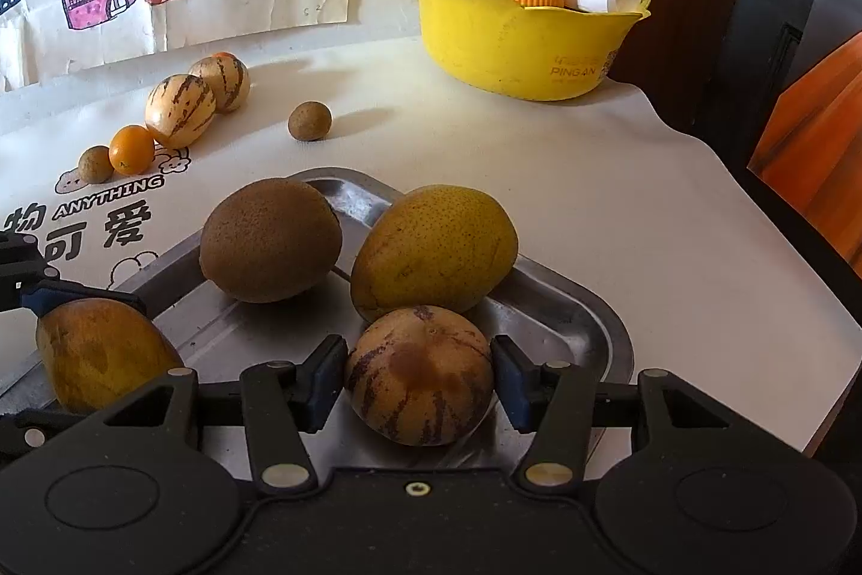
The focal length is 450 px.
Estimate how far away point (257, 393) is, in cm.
8.4
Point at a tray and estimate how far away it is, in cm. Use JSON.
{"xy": [606, 335], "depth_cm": 17.3}
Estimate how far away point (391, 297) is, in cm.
16.7
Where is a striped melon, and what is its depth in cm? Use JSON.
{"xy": [419, 374], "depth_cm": 12.0}
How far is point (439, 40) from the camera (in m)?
0.33
